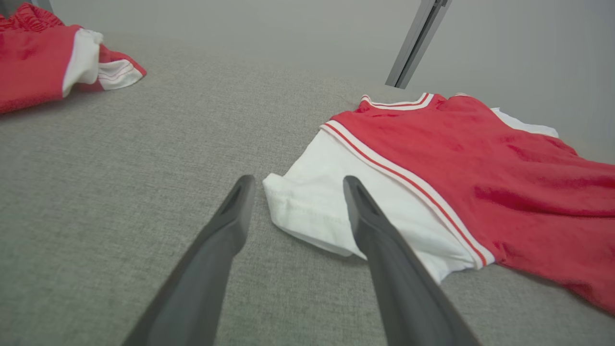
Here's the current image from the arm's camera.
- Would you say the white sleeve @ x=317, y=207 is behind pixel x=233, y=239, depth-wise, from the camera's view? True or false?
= true
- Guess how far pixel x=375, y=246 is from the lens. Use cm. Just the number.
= 7.3
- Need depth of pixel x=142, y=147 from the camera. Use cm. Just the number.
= 17.6
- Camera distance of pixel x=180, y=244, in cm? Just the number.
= 13.3
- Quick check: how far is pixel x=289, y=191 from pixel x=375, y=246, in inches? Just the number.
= 3.7
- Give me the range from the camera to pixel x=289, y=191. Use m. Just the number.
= 0.162
